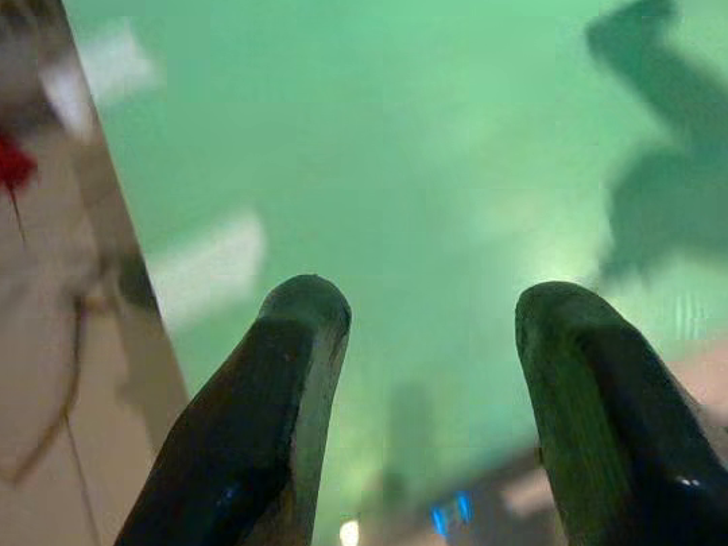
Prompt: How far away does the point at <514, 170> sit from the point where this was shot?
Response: The camera is separated from the point at <514, 170> by 22.0 cm.

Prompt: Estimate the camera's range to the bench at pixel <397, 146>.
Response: Seen from the camera, the bench at pixel <397, 146> lies at a depth of 23.1 cm.

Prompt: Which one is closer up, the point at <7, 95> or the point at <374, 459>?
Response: Checking the point at <7, 95> against the point at <374, 459>, the one with less depth is the point at <374, 459>.

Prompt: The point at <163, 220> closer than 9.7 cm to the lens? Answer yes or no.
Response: No.

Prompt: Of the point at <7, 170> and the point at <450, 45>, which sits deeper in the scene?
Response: Given the point at <7, 170> and the point at <450, 45>, the farther one from the lens is the point at <7, 170>.

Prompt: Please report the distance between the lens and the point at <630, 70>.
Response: From where the picture was taken, the point at <630, 70> is about 23.5 cm away.

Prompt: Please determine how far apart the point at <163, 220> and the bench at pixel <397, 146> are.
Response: The vector from the point at <163, 220> to the bench at pixel <397, 146> has a length of 10.2 cm.

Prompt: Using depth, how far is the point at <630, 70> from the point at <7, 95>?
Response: distance from the point at <630, 70> to the point at <7, 95> is roughly 90.0 cm

